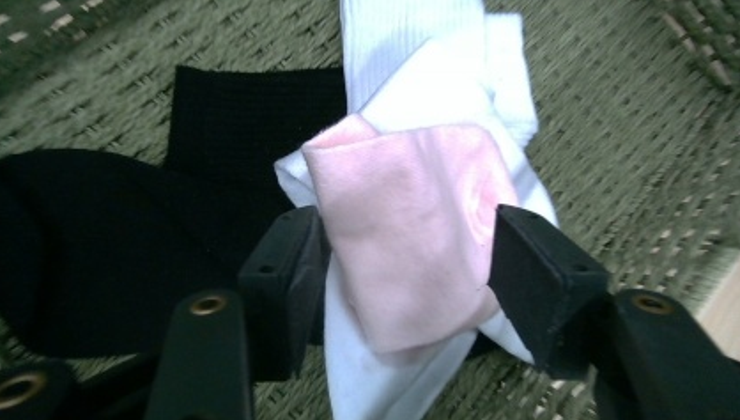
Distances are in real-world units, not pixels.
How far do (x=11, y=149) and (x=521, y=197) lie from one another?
218mm

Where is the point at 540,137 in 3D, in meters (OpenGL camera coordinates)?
(0.095, 0.040, -0.213)

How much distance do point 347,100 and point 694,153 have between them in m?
0.205

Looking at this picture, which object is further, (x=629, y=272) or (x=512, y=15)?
(x=512, y=15)

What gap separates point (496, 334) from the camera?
0.541ft

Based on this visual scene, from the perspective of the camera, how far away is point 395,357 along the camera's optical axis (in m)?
0.147

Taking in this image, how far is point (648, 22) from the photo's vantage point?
24.1 cm

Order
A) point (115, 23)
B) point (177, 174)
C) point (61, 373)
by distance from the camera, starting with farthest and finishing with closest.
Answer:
1. point (115, 23)
2. point (177, 174)
3. point (61, 373)

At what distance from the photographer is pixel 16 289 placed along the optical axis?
13.5 cm

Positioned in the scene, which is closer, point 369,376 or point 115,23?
point 369,376

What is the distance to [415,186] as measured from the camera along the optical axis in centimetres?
13.1

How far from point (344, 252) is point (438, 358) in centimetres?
6.5

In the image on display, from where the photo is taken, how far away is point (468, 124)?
15.4 centimetres

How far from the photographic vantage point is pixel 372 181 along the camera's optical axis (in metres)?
0.127

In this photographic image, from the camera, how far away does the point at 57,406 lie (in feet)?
0.162

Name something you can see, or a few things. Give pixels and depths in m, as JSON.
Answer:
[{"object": "woven basket", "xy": [634, 147], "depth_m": 0.227}, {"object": "folded pink sock", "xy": [411, 234], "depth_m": 0.134}, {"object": "white sock", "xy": [438, 78], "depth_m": 0.157}, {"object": "black sock", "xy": [108, 231], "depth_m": 0.144}]

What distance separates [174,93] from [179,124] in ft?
0.044

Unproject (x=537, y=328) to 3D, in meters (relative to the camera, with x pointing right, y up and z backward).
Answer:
(0.034, -0.024, -0.078)
